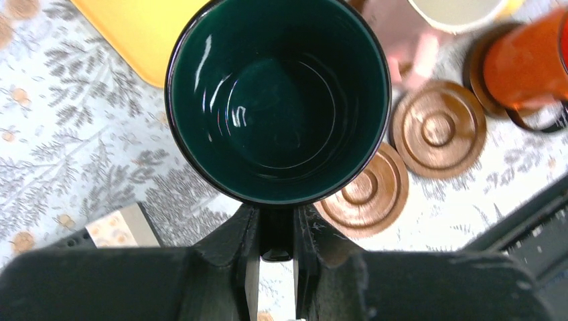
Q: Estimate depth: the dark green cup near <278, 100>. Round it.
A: About 15 cm from the camera.
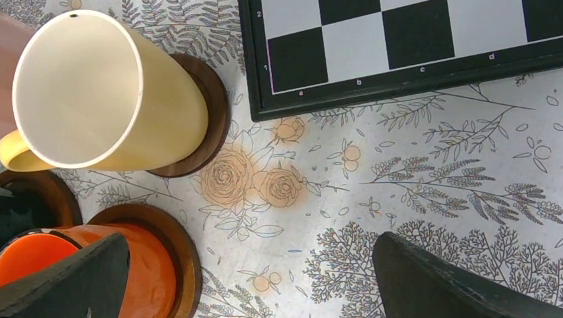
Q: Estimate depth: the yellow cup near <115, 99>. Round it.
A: About 27 cm from the camera.
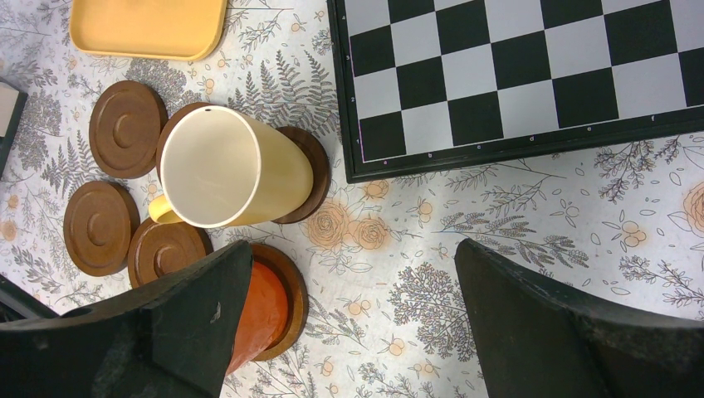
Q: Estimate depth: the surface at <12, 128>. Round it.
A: About 47 cm from the camera.
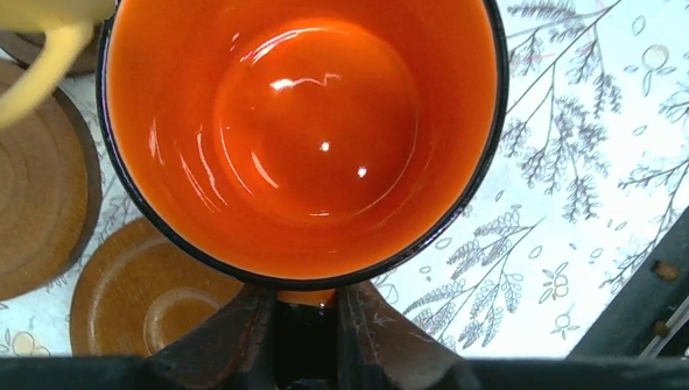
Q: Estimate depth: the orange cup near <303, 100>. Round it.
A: About 14 cm from the camera.
